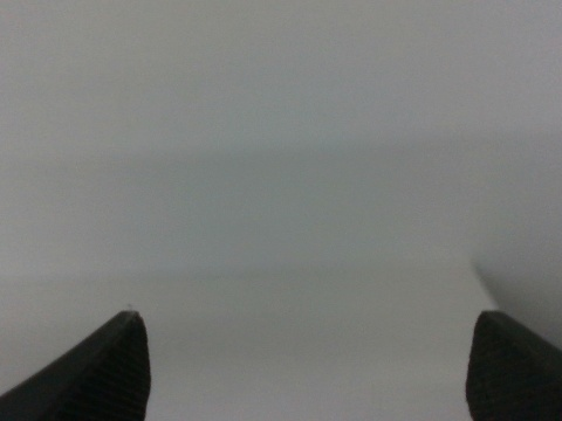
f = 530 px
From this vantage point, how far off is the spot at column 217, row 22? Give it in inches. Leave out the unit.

22.0

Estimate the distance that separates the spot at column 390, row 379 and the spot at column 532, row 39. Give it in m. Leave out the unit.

0.385

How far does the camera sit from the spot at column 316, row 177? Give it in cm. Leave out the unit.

63.3

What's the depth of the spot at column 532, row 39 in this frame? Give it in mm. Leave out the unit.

569

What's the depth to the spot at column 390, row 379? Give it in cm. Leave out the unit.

50.5

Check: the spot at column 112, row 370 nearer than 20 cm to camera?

yes

